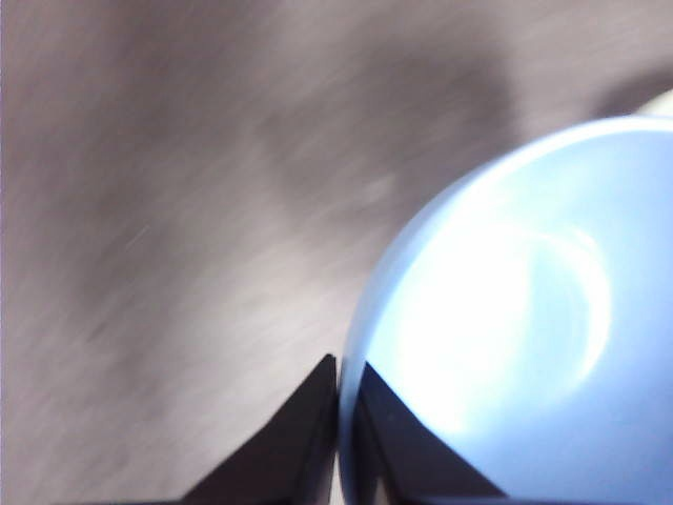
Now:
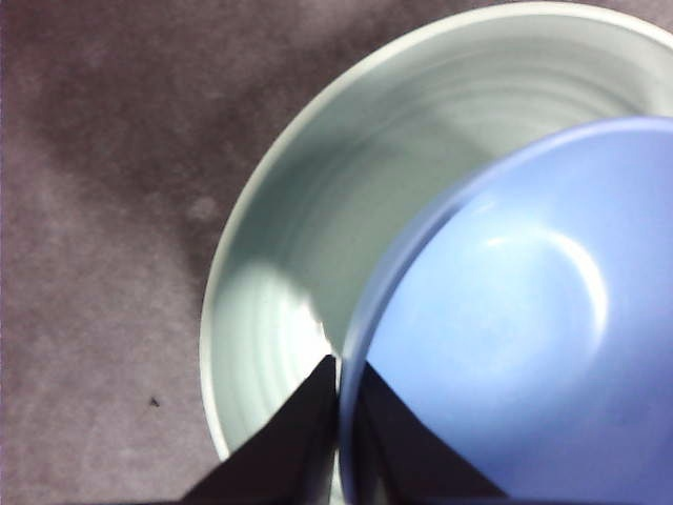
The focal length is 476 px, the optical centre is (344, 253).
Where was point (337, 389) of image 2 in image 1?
on the gripper
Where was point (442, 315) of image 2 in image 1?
out of view
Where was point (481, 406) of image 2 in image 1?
out of view
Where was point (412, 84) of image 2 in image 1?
out of view
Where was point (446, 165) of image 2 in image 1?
out of view
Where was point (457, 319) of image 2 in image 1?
out of view
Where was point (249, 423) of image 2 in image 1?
[591, 238]
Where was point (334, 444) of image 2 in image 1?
on the gripper
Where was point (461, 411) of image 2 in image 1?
out of view
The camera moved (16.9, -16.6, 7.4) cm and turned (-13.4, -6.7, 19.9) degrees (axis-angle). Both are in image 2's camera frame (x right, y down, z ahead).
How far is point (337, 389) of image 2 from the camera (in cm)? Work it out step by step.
In image 1: it moves with the camera, so can't triangulate
Depth ≈ 10.4 cm
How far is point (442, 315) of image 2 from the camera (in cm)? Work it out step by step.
In image 1: out of view, so can't triangulate
Depth ≈ 16.5 cm
